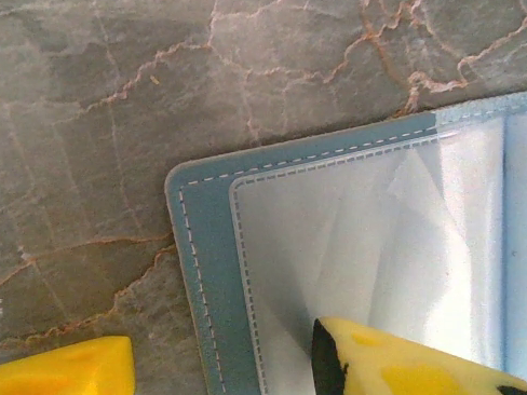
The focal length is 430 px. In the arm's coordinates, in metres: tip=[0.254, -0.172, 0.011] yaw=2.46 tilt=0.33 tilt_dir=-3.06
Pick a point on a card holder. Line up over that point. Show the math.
Card holder: at (360, 216)
Spot straight below the gripper: (216, 333)
Offset right in the image ≈ 0.033 m
Offset up in the image ≈ 0.026 m
Image right, in the arm's axes = (cos(yaw), sin(yaw)) = (cos(2.46), sin(2.46)) = (-0.777, 0.630)
Image up, in the arm's axes = (-sin(yaw), cos(yaw)) = (-0.630, -0.777)
Move = offset right · image right + offset up · image up = 0.033 · (-0.777, 0.630) + 0.026 · (-0.630, -0.777) = (-0.042, 0.001) m
Target = tip + move = (0.254, -0.172) + (-0.042, 0.001) = (0.212, -0.171) m
Length of the move = √((-0.042)² + 0.001²) = 0.042 m
Already lined up (within 0.02 m)? 0.042 ≥ 0.02, so no
